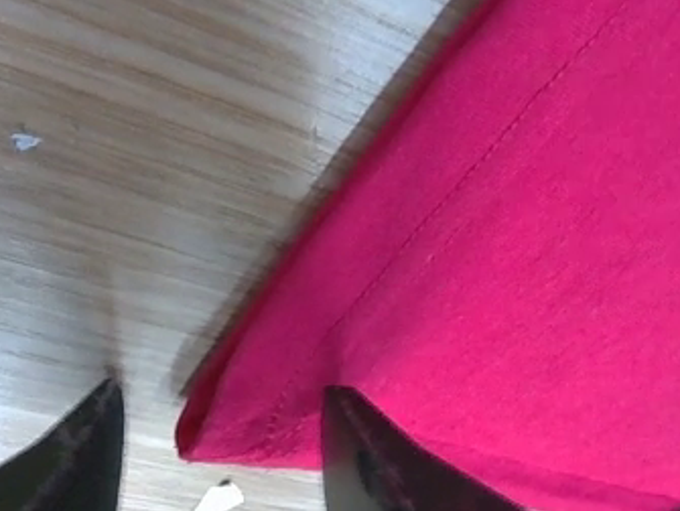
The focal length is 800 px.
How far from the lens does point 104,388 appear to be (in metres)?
0.139

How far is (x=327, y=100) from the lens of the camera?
117mm

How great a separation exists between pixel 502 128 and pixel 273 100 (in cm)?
3.5

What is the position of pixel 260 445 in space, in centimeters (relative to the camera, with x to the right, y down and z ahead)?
(-1.6, 3.8, 15.9)

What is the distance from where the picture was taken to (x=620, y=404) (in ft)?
0.582

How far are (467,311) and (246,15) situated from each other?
0.069 metres

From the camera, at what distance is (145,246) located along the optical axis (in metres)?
0.126

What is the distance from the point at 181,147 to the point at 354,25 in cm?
3.0

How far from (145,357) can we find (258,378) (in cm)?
2.1

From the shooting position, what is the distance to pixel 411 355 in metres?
0.153

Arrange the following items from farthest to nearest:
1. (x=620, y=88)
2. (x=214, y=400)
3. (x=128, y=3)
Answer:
1. (x=214, y=400)
2. (x=620, y=88)
3. (x=128, y=3)

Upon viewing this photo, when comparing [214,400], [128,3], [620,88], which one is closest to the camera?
[128,3]

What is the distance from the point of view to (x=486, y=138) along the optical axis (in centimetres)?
12.5

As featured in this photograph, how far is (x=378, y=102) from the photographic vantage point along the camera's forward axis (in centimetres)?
12.0

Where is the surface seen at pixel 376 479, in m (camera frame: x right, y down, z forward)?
(0.005, 0.029, 0.101)

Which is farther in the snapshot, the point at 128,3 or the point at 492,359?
the point at 492,359

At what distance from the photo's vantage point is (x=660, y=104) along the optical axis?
0.421 ft

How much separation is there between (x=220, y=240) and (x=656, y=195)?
0.073m

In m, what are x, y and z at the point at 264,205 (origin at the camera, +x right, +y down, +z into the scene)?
(-0.012, -0.008, 0.126)

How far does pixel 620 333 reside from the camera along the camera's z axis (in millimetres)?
162

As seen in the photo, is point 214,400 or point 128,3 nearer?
point 128,3

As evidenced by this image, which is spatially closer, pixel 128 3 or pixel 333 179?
pixel 128 3
